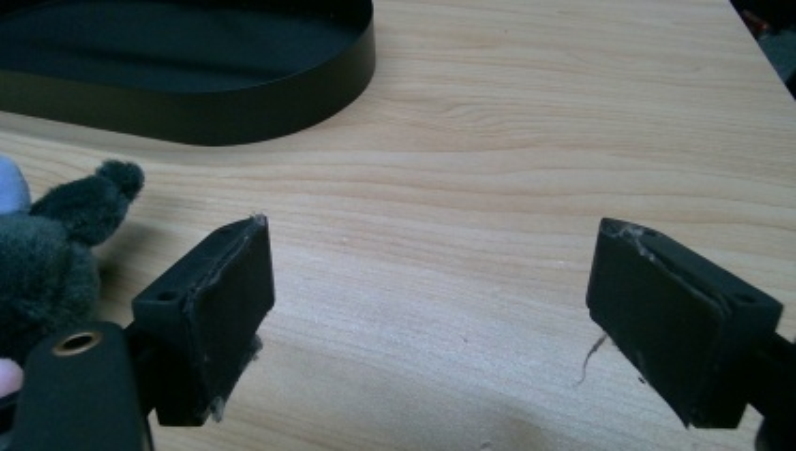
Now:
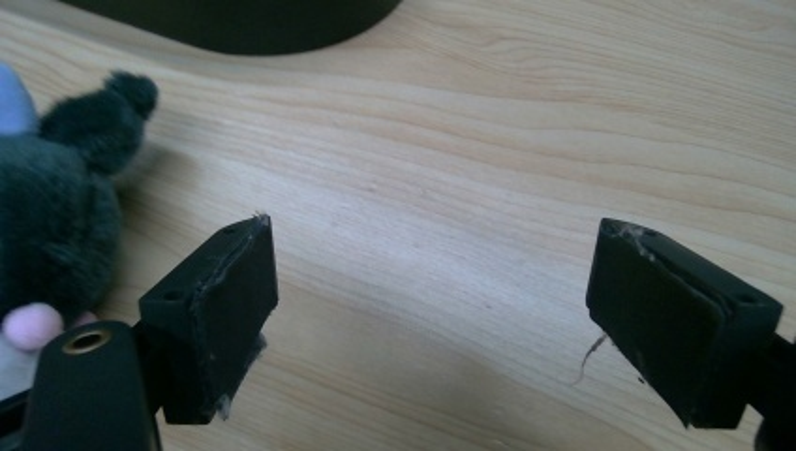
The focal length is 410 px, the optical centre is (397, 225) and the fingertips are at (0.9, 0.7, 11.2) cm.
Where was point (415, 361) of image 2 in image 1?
[393, 402]
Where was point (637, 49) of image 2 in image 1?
[584, 98]
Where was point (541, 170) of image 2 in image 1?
[506, 207]
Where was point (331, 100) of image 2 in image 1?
[304, 172]
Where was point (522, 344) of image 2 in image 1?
[505, 375]
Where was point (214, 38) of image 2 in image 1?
[200, 133]
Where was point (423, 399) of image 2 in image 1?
[403, 442]
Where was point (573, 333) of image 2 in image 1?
[556, 358]
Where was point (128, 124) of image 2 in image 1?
[112, 200]
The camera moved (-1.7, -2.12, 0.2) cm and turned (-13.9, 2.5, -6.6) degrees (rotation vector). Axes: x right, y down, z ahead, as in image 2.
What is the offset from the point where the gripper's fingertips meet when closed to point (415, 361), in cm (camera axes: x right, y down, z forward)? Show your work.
Same point in image 1: (393, 402)
Lens distortion: small
Corrected for the turn = (393, 402) rotated by (13.9, -2.5, 6.6) degrees = (362, 291)
Disparity in y = 291 - 361 = -70 px
Pixels from centre = 291 - 225 = 66 px
Depth = (focal length * move down - pixels from centre * move ahead) / disparity = (410 * (-2.12) - 66 * 0.2) / (-70) = (-869.2 - 13.2) / (-70) = -882.4 / (-70) = 12.6 cm
Right of the camera = (x - centre x) * depth / focal length = (415 - 397) * 12.6 / 410 = 0.6 cm
Down from the camera = (y - centre y) * depth / focal length = (361 - 225) * 12.6 / 410 = 4.2 cm
From the fingertips = (right, down, depth) - fingertips = (0.6, 4.2, 12.6) - (0.9, 0.7, 11.2) = (-0.3, 3.5, 1.4) cm
Is that point where the fingertips would close? no
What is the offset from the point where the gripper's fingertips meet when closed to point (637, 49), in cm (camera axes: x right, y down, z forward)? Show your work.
Same point in image 1: (584, 98)
Lens distortion: small
Corrected for the turn = (584, 98) rotated by (13.9, -2.5, 6.6) degrees = (602, 7)
Disparity in y = 7 - 49 = -42 px
Pixels from centre = 7 - 225 = -218 px
Depth = (focal length * move down - pixels from centre * move ahead) / disparity = (410 * (-2.12) - (-218) * 0.2) / (-42) = (-869.2 - (-43.6)) / (-42) = -825.6 / (-42) = 19.7 cm
Right of the camera ≈ 11.7 cm
Down from the camera ≈ -8.5 cm
From the fingertips = (right, down, depth) - fingertips = (11.7, -8.5, 19.7) - (0.9, 0.7, 11.2) = (10.8, -9.2, 8.5) cm
Is that point where the fingertips would close? no
